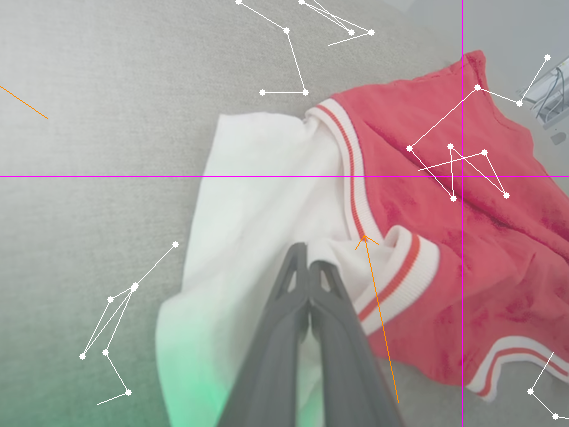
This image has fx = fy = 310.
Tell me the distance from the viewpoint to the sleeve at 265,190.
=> roughly 110 millimetres
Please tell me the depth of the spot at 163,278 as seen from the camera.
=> roughly 93 millimetres
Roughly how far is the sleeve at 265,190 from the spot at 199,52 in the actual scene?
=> roughly 74 millimetres
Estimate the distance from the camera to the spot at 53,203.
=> roughly 88 millimetres
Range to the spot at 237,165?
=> roughly 110 millimetres
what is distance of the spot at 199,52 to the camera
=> roughly 134 millimetres
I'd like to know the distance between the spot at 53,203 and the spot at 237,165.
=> roughly 54 millimetres
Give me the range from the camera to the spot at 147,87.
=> roughly 115 millimetres
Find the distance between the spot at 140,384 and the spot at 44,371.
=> roughly 22 millimetres
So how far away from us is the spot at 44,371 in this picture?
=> roughly 75 millimetres
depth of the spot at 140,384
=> roughly 82 millimetres
